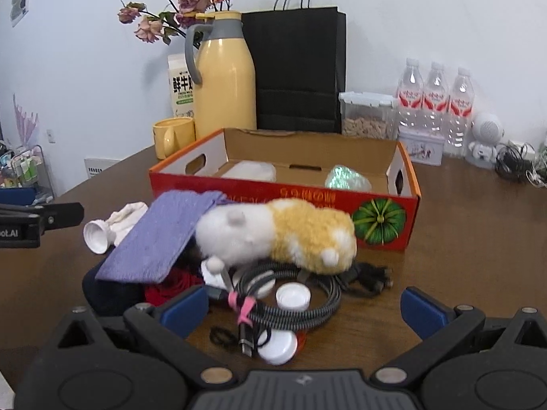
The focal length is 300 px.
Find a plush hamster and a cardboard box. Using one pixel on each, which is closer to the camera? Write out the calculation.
Plush hamster: pixel (305, 235), depth ≈ 23.6 cm
Cardboard box: pixel (303, 158), depth ≈ 52.7 cm
Compare the depths: 23.6 < 52.7
Closer to the camera: plush hamster
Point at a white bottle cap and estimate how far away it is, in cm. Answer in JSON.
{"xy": [281, 347], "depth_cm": 20.0}
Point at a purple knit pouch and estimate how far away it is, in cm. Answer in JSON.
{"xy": [145, 257], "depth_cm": 23.7}
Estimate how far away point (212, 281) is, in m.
0.233
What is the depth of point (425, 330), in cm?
10.6
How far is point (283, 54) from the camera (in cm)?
60.5
